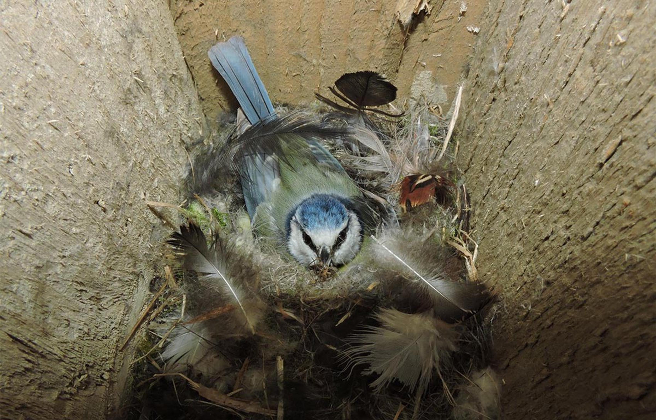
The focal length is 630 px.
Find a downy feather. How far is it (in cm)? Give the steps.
Position in the image: (428, 275)
Edges: (372, 235), (475, 312)
Size in pixels = sqrt((475 - 372)**2 + (312 - 235)**2) = 129 px
Real size ~ 3.6 cm
Distance from the camera = focal length * real size / size in pixels = 630 * 3.6 / 129 = 17.6 cm
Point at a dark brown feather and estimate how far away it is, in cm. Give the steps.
Position in the image: (366, 88)
Edges: (334, 83), (395, 94)
Size in pixels = sqrt((395 - 334)**2 + (94 - 83)**2) = 62 px
Real size ~ 2.0 cm
Distance from the camera = focal length * real size / size in pixels = 630 * 2.0 / 62 = 20.3 cm
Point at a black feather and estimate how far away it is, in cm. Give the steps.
Position in the image: (211, 265)
Edges: (180, 227), (253, 332)
Size in pixels = sqrt((253 - 180)**2 + (332 - 227)**2) = 128 px
Real size ~ 3.7 cm
Distance from the camera = focal length * real size / size in pixels = 630 * 3.7 / 128 = 18.2 cm
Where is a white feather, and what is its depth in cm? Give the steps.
Position in the image: (403, 348)
Edges: (345, 356), (456, 339)
Size in pixels = sqrt((456 - 345)**2 + (356 - 339)**2) = 112 px
Real size ~ 3.0 cm
Distance from the camera = focal length * real size / size in pixels = 630 * 3.0 / 112 = 16.9 cm
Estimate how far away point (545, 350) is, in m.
0.145
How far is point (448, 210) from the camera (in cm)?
20.1
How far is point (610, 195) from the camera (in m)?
0.129
